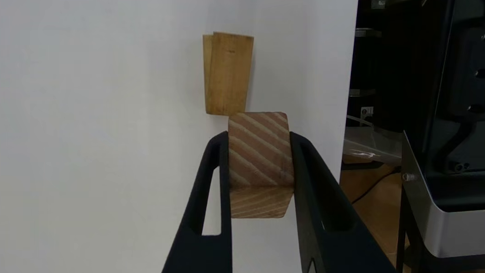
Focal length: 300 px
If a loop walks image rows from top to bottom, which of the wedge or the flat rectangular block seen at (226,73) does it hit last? the wedge
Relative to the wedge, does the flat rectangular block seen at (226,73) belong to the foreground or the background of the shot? the background
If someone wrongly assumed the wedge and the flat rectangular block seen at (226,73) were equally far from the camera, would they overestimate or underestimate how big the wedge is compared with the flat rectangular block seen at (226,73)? overestimate
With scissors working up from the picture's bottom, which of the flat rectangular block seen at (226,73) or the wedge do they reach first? the wedge
